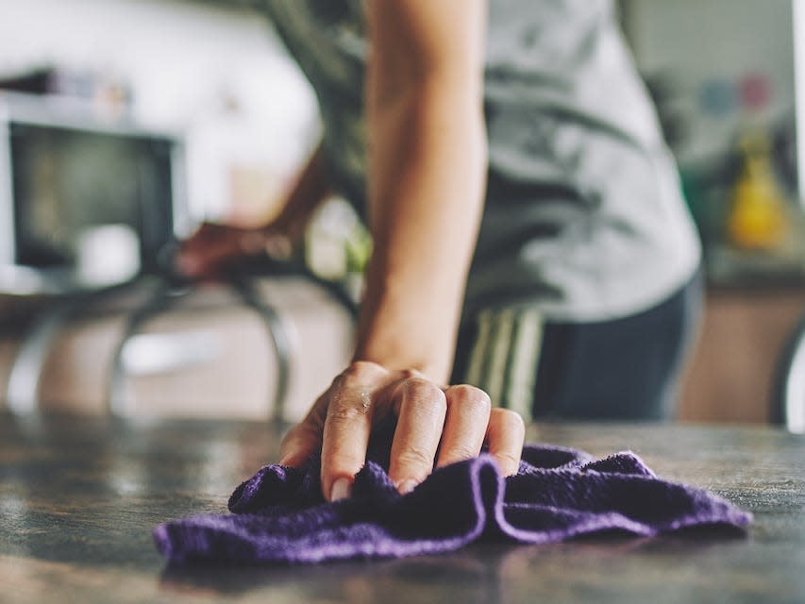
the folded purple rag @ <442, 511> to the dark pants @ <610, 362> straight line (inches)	25.4
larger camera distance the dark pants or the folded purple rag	dark pants
